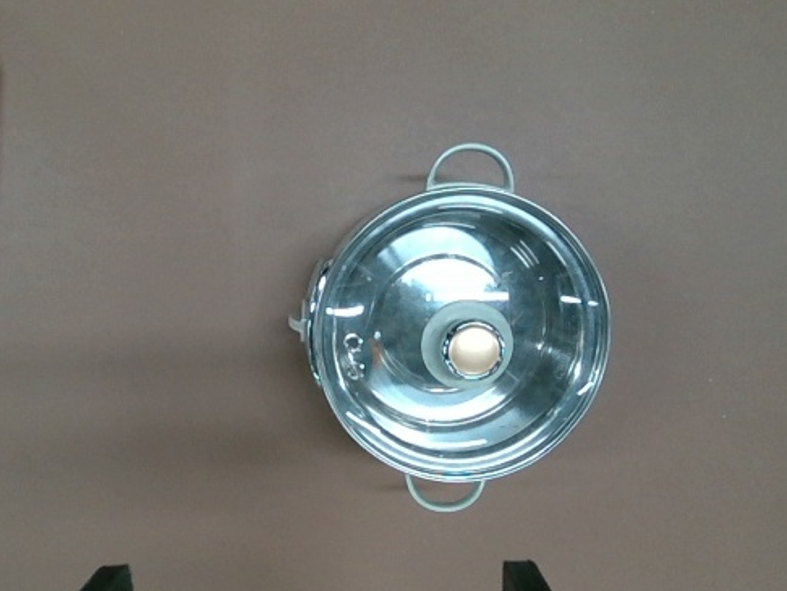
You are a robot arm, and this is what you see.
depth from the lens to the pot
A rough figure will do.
47 centimetres
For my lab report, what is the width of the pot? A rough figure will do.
25 centimetres
